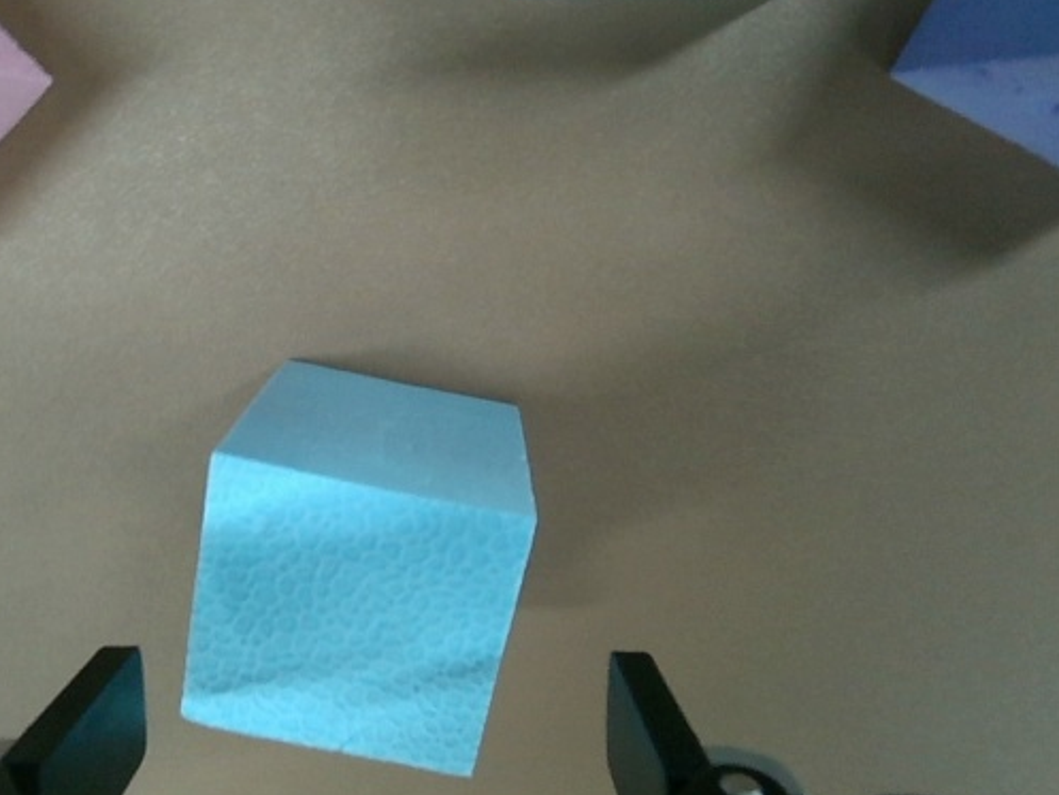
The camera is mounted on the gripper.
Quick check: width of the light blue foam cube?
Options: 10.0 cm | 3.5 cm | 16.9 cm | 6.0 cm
6.0 cm

